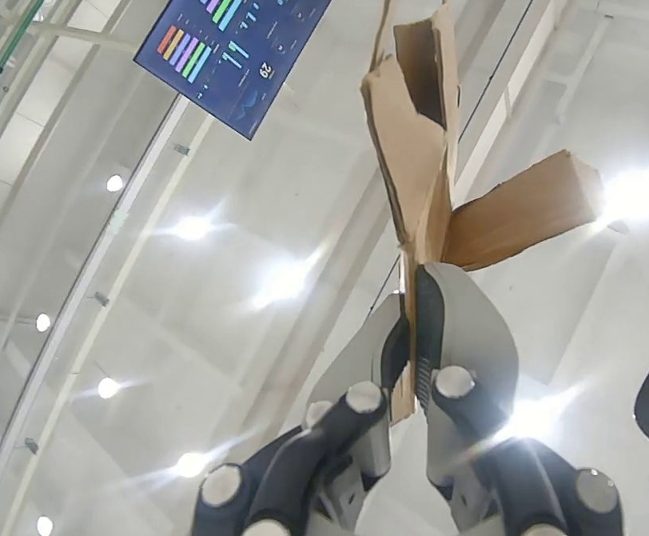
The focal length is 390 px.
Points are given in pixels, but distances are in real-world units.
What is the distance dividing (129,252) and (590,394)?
194.16 inches

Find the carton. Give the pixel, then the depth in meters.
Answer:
(420, 150), 0.115 meters

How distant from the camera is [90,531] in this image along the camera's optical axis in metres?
4.483

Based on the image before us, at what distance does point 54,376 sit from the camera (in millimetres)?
4553

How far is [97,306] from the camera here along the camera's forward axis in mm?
4548

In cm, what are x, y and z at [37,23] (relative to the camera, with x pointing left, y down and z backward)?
(310.0, -264.3, -463.6)

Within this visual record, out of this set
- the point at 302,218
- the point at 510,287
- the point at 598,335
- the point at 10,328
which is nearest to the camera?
the point at 598,335

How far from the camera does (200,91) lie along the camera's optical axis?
3.370m

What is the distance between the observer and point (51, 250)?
4.918m

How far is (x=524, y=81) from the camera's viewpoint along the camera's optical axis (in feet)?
13.002

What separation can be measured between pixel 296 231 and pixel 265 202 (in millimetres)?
593

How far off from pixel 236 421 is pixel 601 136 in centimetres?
481.8

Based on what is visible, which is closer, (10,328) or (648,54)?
(648,54)

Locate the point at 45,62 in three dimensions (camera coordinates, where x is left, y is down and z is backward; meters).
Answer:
(3.110, -2.313, -4.837)

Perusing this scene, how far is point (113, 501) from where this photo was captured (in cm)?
449.6

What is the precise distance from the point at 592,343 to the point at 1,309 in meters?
6.428

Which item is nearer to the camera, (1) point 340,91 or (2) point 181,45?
(2) point 181,45

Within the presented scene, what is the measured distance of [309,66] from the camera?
4.618 meters
